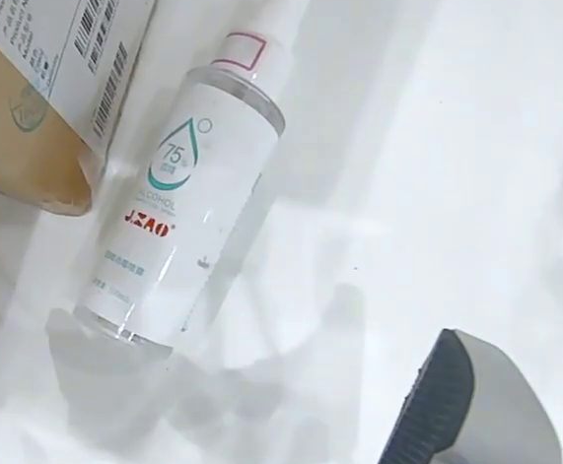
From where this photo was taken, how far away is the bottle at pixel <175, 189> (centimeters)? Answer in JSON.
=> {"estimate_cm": 16.0}
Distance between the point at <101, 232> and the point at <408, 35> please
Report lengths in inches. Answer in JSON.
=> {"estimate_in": 5.9}
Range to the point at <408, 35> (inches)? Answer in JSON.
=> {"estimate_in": 8.3}
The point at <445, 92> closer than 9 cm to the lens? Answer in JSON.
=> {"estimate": false}
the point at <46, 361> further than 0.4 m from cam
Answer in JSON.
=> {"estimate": false}
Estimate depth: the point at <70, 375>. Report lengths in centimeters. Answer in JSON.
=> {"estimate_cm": 18.6}
